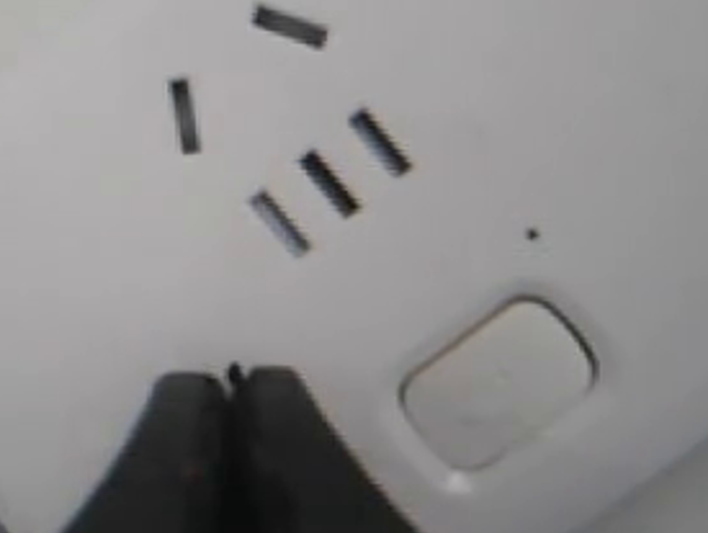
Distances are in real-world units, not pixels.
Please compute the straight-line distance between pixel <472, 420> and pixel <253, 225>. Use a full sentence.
The 3D distance between pixel <472, 420> and pixel <253, 225> comes to 2.7 centimetres.
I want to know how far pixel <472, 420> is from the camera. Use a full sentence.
The range from the camera to pixel <472, 420> is 12.0 centimetres.
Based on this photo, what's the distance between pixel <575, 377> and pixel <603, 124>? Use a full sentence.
Taking depth into account, pixel <575, 377> and pixel <603, 124> are 2.3 centimetres apart.
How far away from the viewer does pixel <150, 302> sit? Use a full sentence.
The camera sees pixel <150, 302> at a depth of 11.9 centimetres.
